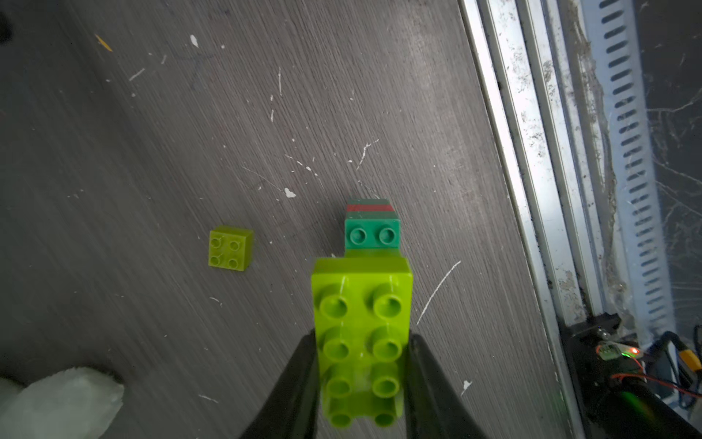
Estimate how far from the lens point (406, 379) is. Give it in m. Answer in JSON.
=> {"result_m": 0.076}
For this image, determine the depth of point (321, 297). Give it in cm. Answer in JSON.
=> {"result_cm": 7.3}
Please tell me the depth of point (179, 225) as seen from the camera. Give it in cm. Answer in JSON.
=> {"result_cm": 23.4}
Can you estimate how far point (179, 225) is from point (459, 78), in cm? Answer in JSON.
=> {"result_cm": 28.6}
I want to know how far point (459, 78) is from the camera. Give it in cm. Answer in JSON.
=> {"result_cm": 21.2}
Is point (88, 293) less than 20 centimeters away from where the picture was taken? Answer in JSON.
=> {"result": false}
